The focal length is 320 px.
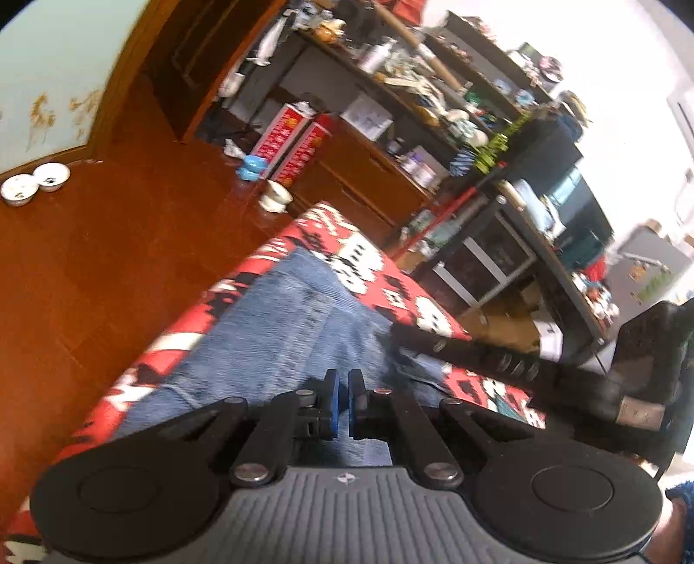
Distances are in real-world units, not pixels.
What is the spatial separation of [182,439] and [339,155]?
1392 mm

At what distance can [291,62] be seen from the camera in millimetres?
1419

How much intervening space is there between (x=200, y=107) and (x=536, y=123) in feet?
4.892

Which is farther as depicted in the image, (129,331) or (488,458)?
(129,331)

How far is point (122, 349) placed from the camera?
58.2 centimetres

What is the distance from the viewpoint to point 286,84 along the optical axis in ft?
4.903

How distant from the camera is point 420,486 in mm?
55

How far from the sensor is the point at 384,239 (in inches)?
55.44

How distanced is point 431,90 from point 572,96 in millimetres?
718

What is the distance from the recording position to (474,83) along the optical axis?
1.216m

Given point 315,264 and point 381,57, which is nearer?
point 315,264

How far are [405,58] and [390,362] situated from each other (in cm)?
143.9

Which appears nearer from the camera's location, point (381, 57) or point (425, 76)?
point (381, 57)

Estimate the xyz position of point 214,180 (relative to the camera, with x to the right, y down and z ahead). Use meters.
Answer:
(-0.571, -0.527, 1.239)

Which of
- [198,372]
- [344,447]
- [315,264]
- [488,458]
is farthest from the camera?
[315,264]

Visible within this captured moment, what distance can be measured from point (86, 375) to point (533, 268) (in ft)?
6.181

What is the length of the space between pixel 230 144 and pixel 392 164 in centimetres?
84.6

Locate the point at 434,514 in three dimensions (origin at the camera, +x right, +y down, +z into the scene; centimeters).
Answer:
(1.6, 3.8, 4.8)

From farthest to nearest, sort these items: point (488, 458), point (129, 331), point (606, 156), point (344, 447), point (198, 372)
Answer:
point (606, 156), point (129, 331), point (344, 447), point (198, 372), point (488, 458)

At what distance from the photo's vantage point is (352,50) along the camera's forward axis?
107.6 centimetres

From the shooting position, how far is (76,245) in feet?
2.017

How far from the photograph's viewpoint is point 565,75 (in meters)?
1.030

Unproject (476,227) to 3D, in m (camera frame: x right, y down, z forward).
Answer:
(0.498, -0.291, 1.155)
